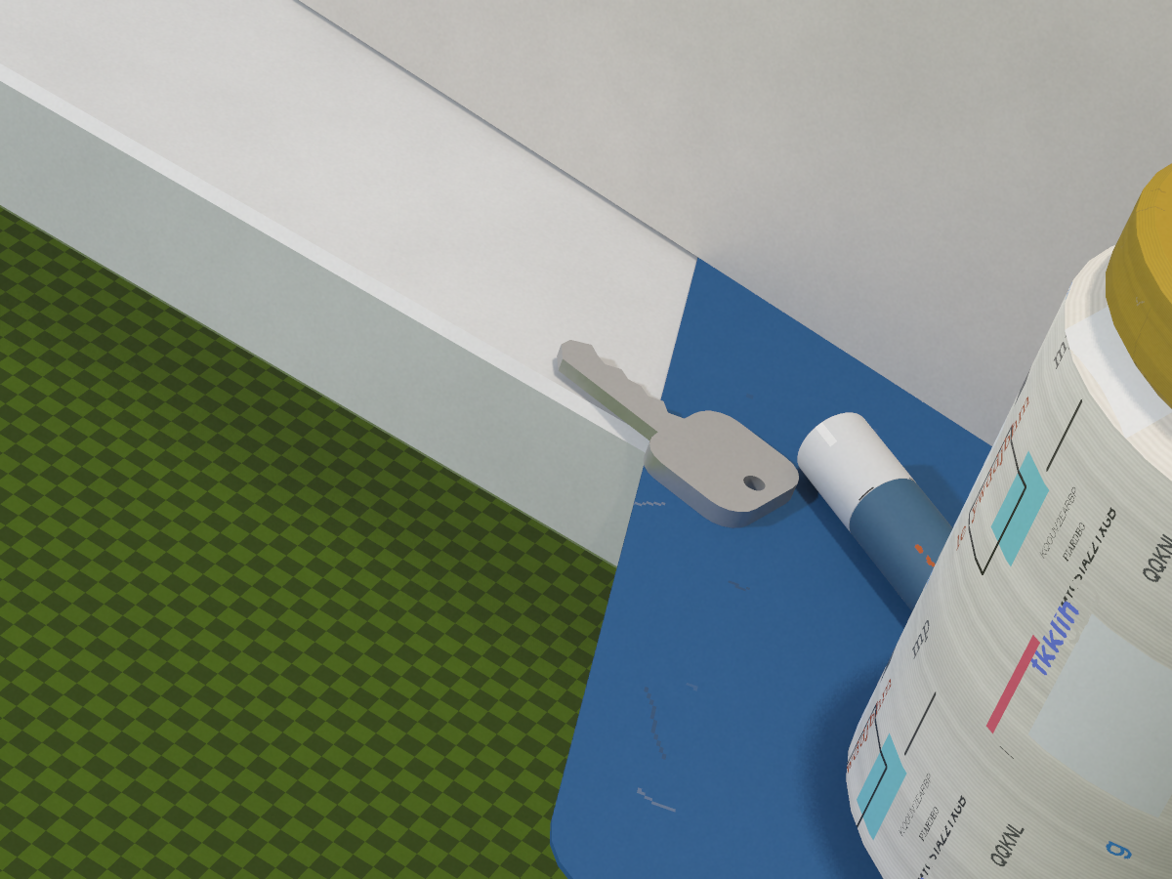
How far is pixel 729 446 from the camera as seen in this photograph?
58.2 cm

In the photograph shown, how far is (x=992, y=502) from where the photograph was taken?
1.576 feet

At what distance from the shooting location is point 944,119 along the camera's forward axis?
1.948 feet

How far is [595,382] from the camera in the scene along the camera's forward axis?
586 mm

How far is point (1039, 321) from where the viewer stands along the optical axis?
1.965ft

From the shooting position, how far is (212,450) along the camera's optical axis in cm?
165.7

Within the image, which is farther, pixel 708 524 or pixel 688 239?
pixel 688 239

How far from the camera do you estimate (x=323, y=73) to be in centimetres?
64.7

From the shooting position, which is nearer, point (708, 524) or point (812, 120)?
point (708, 524)

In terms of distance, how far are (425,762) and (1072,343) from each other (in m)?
1.085

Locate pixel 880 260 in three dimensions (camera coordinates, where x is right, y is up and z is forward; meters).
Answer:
(0.054, 0.033, 0.612)

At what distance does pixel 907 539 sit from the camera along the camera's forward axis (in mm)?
563

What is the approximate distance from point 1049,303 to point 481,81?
0.123 meters

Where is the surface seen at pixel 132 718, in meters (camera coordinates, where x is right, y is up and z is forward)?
(-0.203, -0.125, 1.491)

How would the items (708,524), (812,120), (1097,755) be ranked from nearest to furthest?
(1097,755) < (708,524) < (812,120)

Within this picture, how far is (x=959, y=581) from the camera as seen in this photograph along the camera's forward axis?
0.487 metres

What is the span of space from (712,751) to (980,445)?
0.377 feet

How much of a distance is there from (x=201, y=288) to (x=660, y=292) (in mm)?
85

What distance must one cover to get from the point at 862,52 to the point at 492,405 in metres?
0.092

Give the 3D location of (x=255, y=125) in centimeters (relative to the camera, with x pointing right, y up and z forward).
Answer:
(-6.2, 5.9, 62.5)

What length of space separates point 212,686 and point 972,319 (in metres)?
0.958

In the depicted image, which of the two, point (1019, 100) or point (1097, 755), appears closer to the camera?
point (1097, 755)

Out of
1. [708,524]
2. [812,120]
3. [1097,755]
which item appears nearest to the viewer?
[1097,755]
